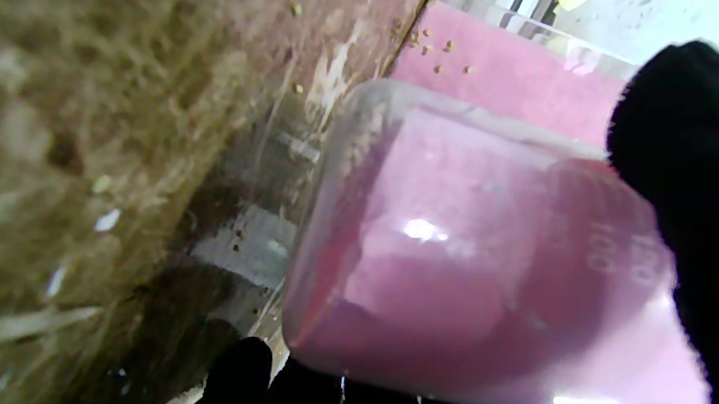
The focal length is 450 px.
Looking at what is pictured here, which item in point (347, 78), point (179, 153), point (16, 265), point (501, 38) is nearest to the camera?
point (16, 265)

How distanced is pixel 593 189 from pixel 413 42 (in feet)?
0.406

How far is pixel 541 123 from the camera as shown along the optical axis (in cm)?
17.3

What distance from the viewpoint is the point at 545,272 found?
76mm

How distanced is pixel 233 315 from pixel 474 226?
0.095 m

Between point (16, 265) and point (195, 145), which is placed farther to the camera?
point (195, 145)

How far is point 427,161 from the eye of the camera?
7.5 centimetres

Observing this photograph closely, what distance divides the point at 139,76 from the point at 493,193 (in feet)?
0.189

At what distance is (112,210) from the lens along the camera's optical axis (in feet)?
0.231

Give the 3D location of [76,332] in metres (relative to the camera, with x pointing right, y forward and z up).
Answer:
(-0.047, 0.076, -0.022)

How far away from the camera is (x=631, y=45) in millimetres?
415

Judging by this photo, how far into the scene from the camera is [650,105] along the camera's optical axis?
69 mm

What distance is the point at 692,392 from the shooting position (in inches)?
3.09

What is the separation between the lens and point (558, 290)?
76 mm

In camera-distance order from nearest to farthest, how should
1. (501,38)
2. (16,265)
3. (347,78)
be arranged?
(16,265), (347,78), (501,38)

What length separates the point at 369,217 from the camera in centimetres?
7.4

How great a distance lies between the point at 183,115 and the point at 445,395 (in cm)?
6.8

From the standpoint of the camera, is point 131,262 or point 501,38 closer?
point 131,262

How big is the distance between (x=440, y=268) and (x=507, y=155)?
24 millimetres

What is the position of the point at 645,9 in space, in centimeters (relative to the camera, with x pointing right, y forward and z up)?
(27.5, 41.3, 18.5)

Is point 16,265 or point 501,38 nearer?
point 16,265

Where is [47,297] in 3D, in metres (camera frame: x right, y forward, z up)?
(-0.045, 0.066, -0.014)

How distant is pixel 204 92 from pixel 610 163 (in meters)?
0.073
